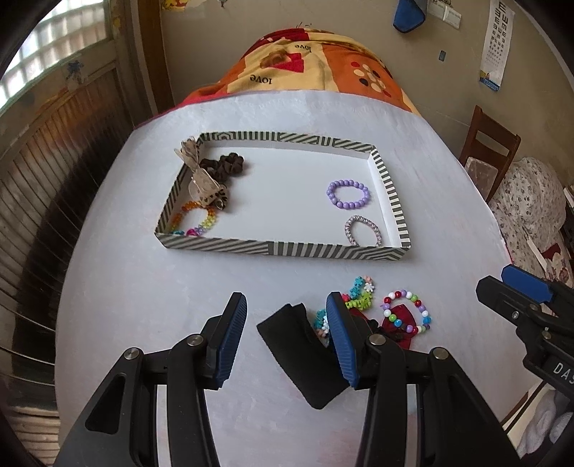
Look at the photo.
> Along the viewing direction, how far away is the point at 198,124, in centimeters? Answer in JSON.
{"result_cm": 38.5}
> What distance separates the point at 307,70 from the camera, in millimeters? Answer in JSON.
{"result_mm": 429}
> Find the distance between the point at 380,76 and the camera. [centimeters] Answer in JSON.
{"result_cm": 49.3}
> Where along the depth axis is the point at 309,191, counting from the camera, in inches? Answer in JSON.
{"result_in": 13.2}
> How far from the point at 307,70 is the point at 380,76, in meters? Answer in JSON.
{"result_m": 0.256}
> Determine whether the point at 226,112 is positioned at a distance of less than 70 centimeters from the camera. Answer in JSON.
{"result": true}
